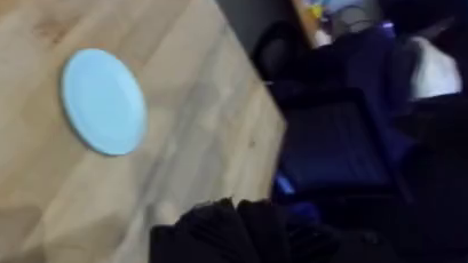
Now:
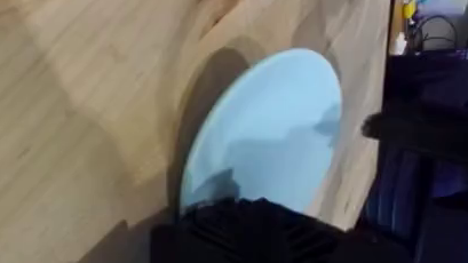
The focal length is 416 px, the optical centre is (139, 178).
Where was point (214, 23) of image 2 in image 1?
[55, 43]
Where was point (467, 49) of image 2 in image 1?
[386, 21]
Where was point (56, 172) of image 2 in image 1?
out of view
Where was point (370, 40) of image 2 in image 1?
[209, 34]
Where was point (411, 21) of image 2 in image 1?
[323, 19]
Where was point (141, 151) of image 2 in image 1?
[35, 97]
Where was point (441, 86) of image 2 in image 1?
[360, 54]
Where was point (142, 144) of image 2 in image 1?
[34, 95]
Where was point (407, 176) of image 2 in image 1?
[361, 131]
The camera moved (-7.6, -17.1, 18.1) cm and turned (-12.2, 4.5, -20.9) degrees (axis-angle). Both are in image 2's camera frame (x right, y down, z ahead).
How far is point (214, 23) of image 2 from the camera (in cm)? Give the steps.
Same point in image 1: (55, 43)
Lens distortion: small
Without the rotation = (55, 43) rotated by (12.2, -4.5, 20.9) degrees = (88, -96)
Disparity in x = 88 − 214 = -126 px
Pixels from centre = 88 − 139 = -51 px
Depth = (focal length × move right − pixels from centre × move ahead) / disparity = (416 × (-7.6) − (-51) × 18.1) / (-126) = (-3161.6 − (-923.1)) / (-126) = -2238.5 / (-126) = 17.8 cm
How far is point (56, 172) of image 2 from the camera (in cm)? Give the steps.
Same point in image 1: out of view, so can't triangulate
Estimated depth ≈ 12.8 cm
